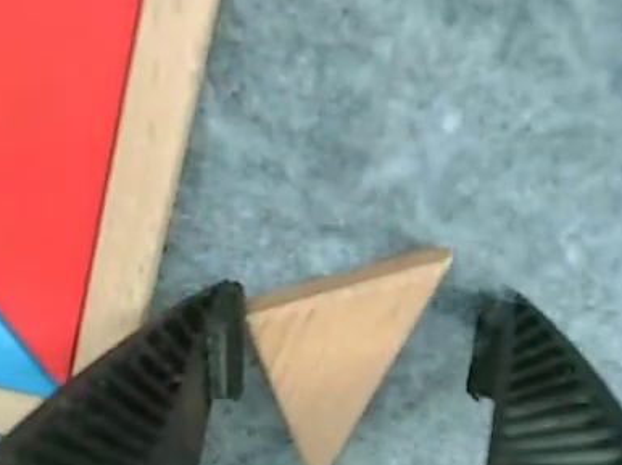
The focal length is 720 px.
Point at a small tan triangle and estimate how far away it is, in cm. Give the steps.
Location: (331, 335)
Edge pixels: (262, 296), (387, 369)
Size in pixels = √((387 − 262)² + (369 − 296)²) = 145 px
Physical size ≈ 2.4 cm
Depth = focal length × physical size / size in pixels = 720 × 2.4 / 145 = 11.9 cm
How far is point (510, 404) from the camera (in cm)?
9.2
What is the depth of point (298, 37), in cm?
11.0
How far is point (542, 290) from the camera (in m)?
0.123
